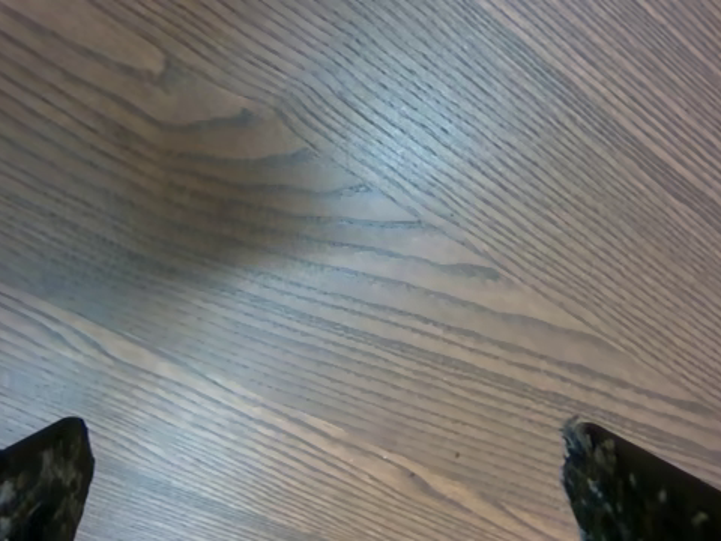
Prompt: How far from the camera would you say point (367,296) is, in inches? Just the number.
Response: 9.7

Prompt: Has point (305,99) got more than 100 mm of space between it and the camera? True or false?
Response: true

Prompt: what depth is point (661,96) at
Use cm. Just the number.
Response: 24.2

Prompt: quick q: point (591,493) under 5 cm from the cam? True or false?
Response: false

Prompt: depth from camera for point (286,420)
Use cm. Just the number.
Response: 26.0

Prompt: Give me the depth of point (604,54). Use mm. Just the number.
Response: 230

